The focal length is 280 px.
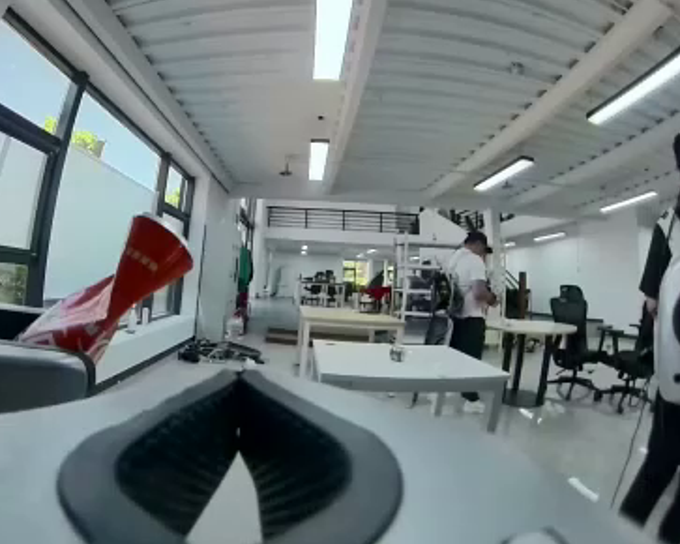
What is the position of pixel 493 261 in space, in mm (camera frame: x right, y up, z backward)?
(2846, 136, -5274)

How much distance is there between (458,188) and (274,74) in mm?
3779

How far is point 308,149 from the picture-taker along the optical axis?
3537mm

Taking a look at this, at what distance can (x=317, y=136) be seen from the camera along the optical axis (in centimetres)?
319.2

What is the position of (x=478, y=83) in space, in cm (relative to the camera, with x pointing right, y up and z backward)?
(134.1, 158.4, -222.4)

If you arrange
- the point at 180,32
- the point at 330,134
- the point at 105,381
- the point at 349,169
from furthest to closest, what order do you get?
1. the point at 349,169
2. the point at 330,134
3. the point at 105,381
4. the point at 180,32

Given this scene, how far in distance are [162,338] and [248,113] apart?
8.884ft

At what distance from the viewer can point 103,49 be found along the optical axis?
109.9 centimetres

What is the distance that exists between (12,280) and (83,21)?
1780mm

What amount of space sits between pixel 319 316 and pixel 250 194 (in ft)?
10.22

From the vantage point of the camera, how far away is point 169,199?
314.5 centimetres

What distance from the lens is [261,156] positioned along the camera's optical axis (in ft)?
12.26

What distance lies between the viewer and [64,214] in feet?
4.46

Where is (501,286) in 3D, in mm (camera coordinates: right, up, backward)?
(2992, -303, -5282)

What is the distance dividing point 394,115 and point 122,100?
105.42 inches

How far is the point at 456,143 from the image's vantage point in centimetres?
340.6

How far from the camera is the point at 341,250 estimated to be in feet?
19.42

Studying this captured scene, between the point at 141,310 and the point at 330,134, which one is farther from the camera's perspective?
the point at 330,134

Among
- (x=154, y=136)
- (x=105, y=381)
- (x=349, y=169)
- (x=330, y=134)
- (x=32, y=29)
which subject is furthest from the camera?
(x=349, y=169)

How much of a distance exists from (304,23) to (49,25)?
1708 millimetres

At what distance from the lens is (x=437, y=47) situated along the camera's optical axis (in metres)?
1.82

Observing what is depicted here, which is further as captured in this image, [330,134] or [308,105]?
[330,134]
